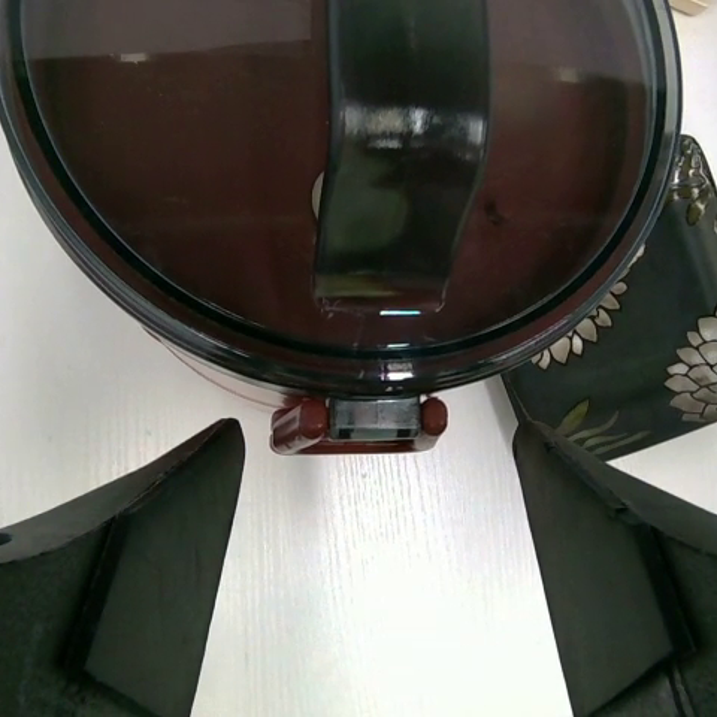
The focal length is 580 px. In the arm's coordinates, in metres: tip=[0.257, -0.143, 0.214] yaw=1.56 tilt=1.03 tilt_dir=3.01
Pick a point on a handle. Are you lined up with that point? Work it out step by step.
Handle: pixel (410, 73)
Where the gripper would land if it went straight down: (315, 445)
Error right in the image ≈ -0.013 m (measured parallel to the ground, though from here the point appears right of the landing spot)
Error up in the image ≈ 0.048 m
Image right, in the arm's axes = (cos(yaw), sin(yaw)) = (cos(1.56), sin(1.56)) = (0.011, 1.000)
Image up, in the arm's axes = (-sin(yaw), cos(yaw)) = (-1.000, 0.011)
Move = error right · image right + error up · image up = -0.013 · (0.011, 1.000) + 0.048 · (-1.000, 0.011) = (-0.048, -0.012) m
New position = tip + move = (0.257, -0.143) + (-0.048, -0.012) = (0.209, -0.155) m
Length of the move = √((-0.048)² + (-0.012)²) = 0.049 m
Lined up (within 0.02 m)? 0.049 ≥ 0.02, so no
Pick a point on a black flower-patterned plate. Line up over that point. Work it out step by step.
Black flower-patterned plate: pixel (668, 359)
Where the gripper would land if it went straight down: (315, 445)
Error right in the image ≈ 0.234 m
Error up in the image ≈ 0.061 m
Image right, in the arm's axes = (cos(yaw), sin(yaw)) = (cos(1.56), sin(1.56)) = (0.011, 1.000)
Image up, in the arm's axes = (-sin(yaw), cos(yaw)) = (-1.000, 0.011)
Move = error right · image right + error up · image up = 0.234 · (0.011, 1.000) + 0.061 · (-1.000, 0.011) = (-0.058, 0.235) m
New position = tip + move = (0.257, -0.143) + (-0.058, 0.235) = (0.199, 0.092) m
Length of the move = √((-0.058)² + 0.235²) = 0.242 m
Already lined up (within 0.02 m)? 0.242 ≥ 0.02, so no
